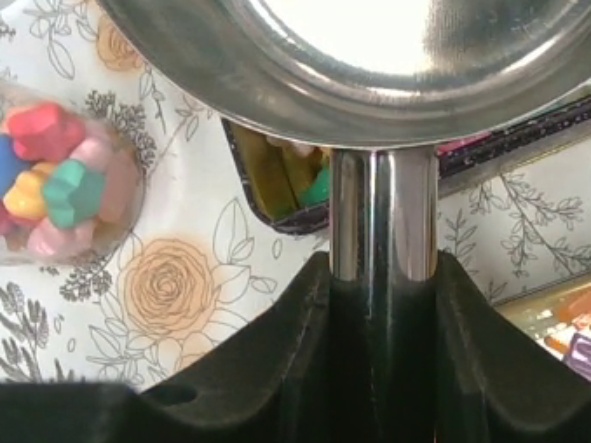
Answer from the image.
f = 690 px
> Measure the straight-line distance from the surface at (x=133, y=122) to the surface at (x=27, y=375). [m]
0.110 metres
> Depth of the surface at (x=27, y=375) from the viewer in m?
0.296 metres
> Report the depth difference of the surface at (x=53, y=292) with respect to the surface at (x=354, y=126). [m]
0.179 metres
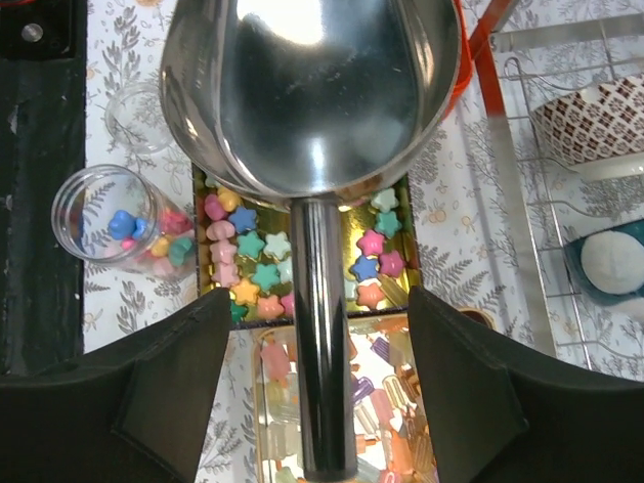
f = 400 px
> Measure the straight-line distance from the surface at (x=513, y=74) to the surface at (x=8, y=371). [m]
0.537 metres
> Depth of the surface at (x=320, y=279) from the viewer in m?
0.141 metres
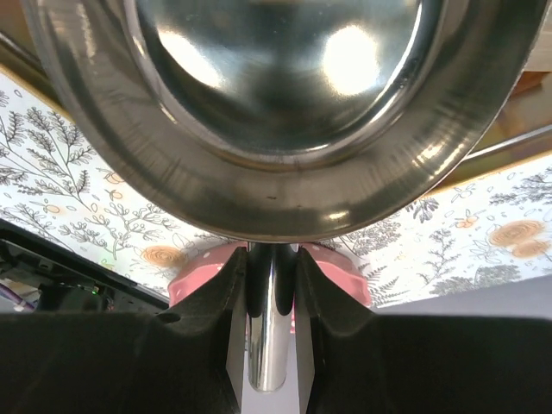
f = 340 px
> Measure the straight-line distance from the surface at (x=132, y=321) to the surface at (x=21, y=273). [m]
0.363 metres
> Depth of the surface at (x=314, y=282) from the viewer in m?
0.101 metres
